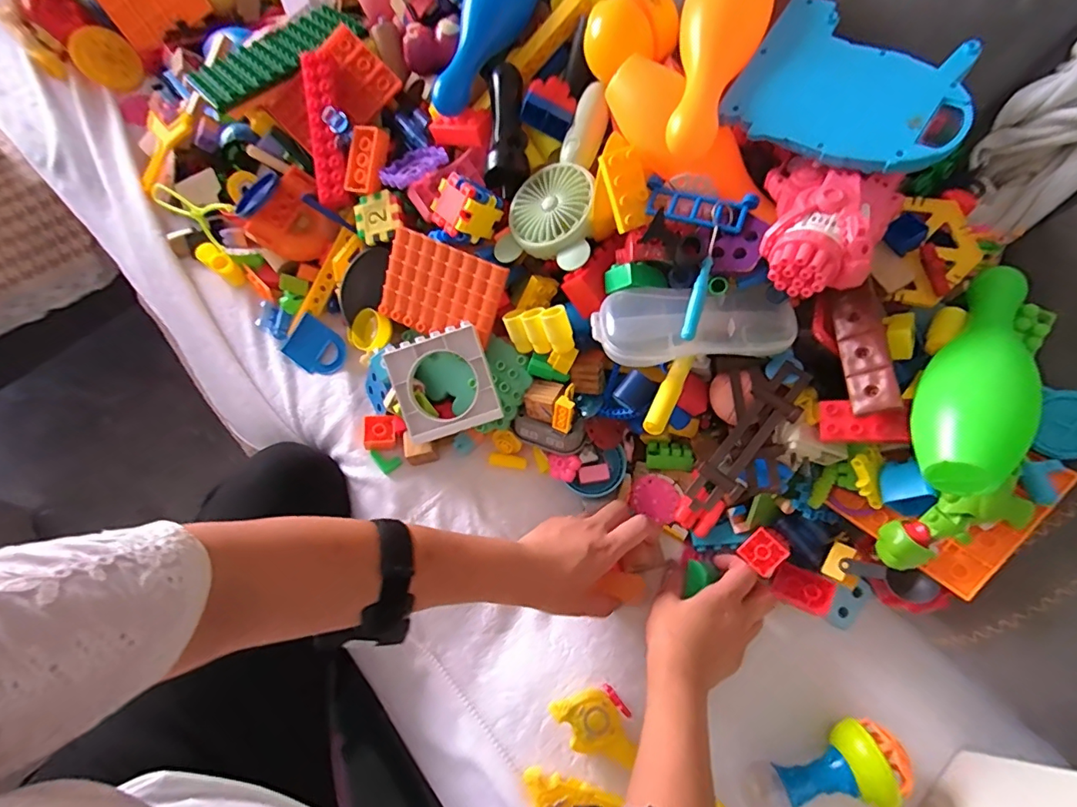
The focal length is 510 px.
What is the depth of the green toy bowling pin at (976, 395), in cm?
35.8
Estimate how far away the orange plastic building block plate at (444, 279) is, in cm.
51.1
